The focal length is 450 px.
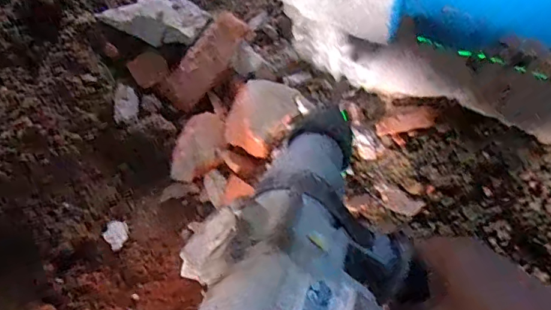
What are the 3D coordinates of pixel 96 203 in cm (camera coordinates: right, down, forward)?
(-21.5, 5.9, 54.3)

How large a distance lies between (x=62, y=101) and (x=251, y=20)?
0.27 m

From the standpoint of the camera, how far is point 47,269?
0.51m

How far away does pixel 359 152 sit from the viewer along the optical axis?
1.684 feet

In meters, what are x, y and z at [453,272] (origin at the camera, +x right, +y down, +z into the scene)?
(0.125, 0.082, 0.316)

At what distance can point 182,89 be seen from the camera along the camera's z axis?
579 millimetres

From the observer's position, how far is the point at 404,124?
50.0 centimetres

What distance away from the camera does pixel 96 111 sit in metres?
0.55

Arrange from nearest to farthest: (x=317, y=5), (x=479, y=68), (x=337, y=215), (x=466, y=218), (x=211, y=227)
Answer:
(x=211, y=227) < (x=337, y=215) < (x=317, y=5) < (x=479, y=68) < (x=466, y=218)

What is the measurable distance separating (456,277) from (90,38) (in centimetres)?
51.0

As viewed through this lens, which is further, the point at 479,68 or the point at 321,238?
the point at 479,68

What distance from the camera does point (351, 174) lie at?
1.645 ft

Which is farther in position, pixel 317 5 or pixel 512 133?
pixel 512 133

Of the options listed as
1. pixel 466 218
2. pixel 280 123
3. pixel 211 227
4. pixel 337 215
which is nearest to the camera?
pixel 211 227

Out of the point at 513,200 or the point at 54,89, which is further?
the point at 54,89

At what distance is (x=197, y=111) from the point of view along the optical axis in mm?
573

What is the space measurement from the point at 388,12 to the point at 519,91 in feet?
0.62

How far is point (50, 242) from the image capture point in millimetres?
521

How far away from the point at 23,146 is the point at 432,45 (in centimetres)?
46.0

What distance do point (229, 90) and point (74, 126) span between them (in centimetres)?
19.3

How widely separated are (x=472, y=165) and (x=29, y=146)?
0.50 meters

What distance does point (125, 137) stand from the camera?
1.837 ft

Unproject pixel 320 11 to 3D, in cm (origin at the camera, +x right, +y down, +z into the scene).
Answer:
(3.6, -11.6, 36.4)
